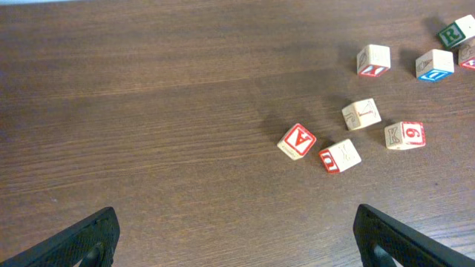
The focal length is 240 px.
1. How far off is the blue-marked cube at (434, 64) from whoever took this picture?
The depth is 32.4 cm.
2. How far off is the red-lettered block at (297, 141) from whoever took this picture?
The depth is 28.0 cm.
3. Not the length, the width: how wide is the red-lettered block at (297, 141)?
Around 3.2 cm across.
